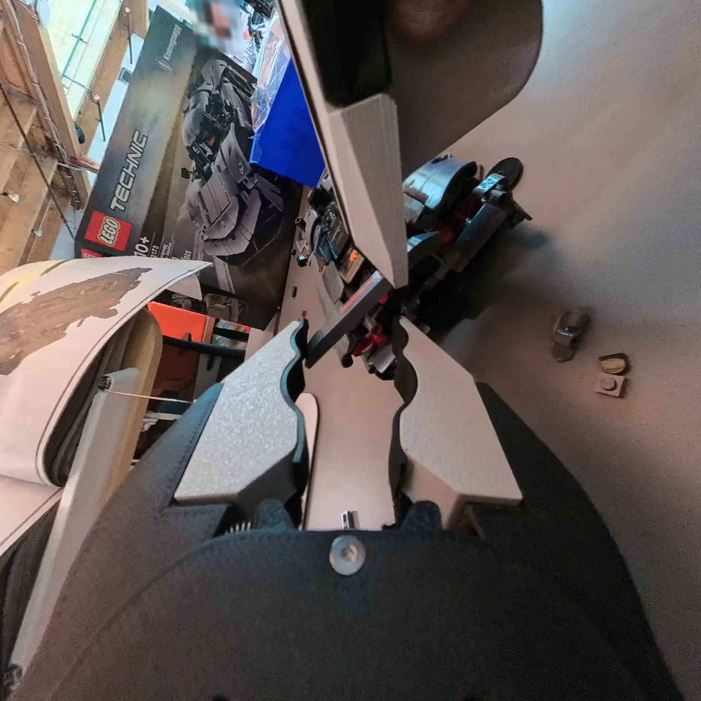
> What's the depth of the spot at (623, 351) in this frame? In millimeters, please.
roughly 115 mm
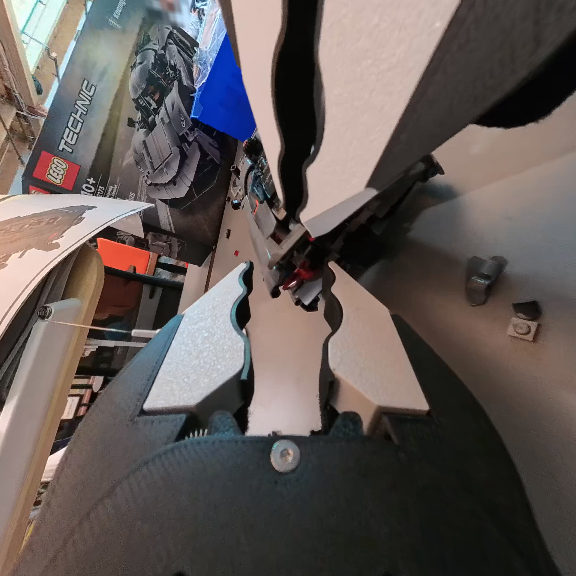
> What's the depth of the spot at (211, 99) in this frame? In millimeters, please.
roughly 364 mm
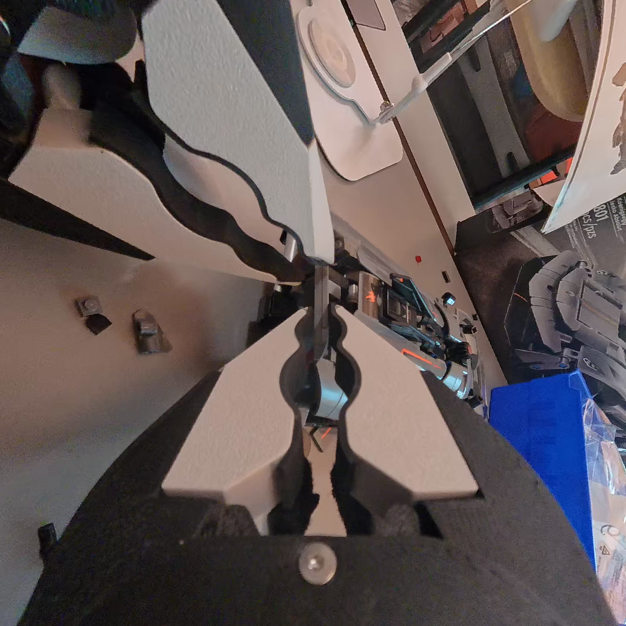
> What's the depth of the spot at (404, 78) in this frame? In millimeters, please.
roughly 486 mm
